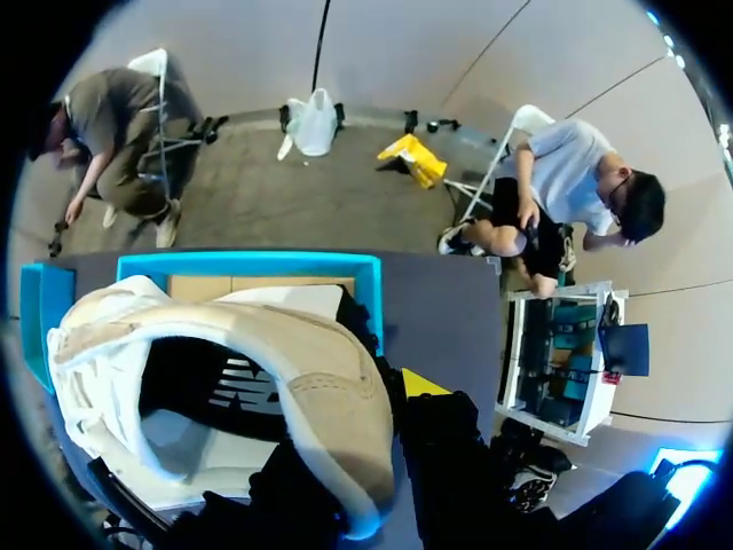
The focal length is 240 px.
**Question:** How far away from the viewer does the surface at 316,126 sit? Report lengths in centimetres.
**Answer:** 106 cm

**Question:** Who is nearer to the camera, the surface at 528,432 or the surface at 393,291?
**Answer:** The surface at 393,291

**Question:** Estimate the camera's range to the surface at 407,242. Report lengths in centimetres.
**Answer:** 129 cm

